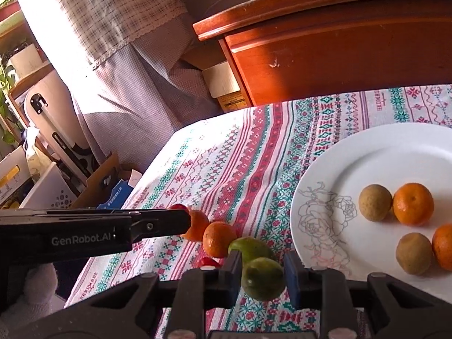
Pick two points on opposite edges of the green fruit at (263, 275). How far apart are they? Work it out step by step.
Actual size: about 2.3 cm
Endpoints: (263, 257), (263, 301)
Size in the image = 301 - 257 = 44 px
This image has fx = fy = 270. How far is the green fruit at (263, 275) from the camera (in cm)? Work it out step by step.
Distance = focal length * actual size / size in the image = 270 * 2.3 / 44 = 14.1 cm
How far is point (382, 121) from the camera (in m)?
0.292
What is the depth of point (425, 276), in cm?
15.2
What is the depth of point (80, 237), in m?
0.117
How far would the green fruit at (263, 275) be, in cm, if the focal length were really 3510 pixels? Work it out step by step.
Distance = focal length * actual size / size in the image = 3510 * 2.3 / 44 = 183.5 cm
